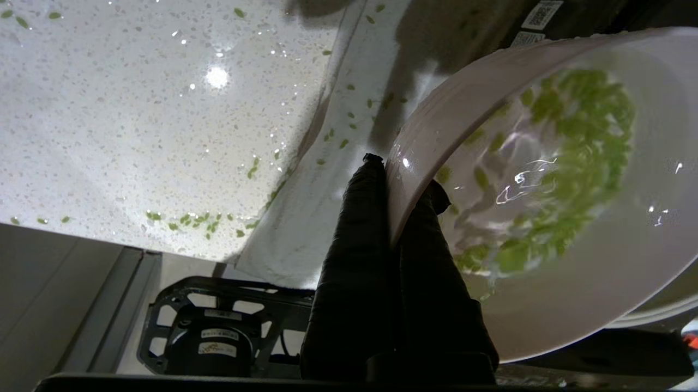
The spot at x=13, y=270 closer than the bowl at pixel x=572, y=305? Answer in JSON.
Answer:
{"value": false}
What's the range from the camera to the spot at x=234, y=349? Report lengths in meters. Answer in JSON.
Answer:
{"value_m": 0.376}
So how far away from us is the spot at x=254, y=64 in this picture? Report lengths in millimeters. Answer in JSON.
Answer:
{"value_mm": 309}
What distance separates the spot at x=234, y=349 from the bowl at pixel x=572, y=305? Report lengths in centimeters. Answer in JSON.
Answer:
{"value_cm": 33.2}
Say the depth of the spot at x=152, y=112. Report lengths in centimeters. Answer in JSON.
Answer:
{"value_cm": 31.1}
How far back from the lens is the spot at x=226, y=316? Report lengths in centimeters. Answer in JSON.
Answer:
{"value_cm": 39.3}
